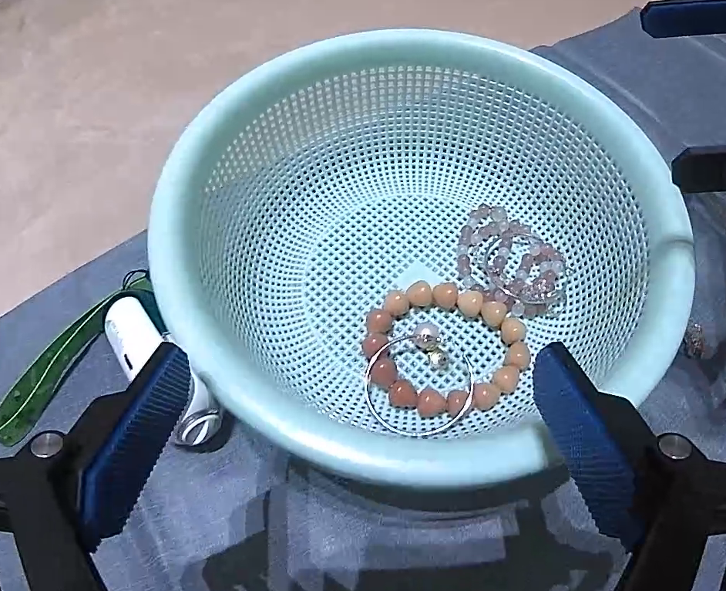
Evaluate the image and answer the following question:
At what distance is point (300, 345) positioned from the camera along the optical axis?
21.3cm

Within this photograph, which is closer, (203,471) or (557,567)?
(557,567)

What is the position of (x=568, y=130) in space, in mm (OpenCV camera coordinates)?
(99, -76, 201)

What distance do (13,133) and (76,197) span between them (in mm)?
169

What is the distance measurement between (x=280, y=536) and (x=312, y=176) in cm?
18.0

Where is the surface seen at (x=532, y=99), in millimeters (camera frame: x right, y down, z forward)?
(84, -94, 209)

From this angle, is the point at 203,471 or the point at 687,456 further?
the point at 203,471

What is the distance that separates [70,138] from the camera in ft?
1.058

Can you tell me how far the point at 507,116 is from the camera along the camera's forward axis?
0.223 m

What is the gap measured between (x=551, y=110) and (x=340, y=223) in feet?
0.402

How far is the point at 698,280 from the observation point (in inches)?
8.46

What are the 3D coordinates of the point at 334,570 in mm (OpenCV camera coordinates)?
(-11, 111, 167)

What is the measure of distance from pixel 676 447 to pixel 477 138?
20.6cm

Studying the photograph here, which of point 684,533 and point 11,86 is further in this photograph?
point 11,86

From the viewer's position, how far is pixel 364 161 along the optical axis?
25.7cm

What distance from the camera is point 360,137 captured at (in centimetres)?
24.8

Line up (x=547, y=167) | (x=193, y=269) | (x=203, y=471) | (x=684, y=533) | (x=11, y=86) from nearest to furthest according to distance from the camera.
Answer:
(x=684, y=533)
(x=193, y=269)
(x=203, y=471)
(x=547, y=167)
(x=11, y=86)

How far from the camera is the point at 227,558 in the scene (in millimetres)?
170

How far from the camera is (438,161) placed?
257mm

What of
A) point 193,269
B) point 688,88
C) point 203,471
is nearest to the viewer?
point 193,269

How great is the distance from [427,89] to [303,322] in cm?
13.4

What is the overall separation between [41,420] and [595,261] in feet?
0.940

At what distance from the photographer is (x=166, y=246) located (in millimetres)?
149
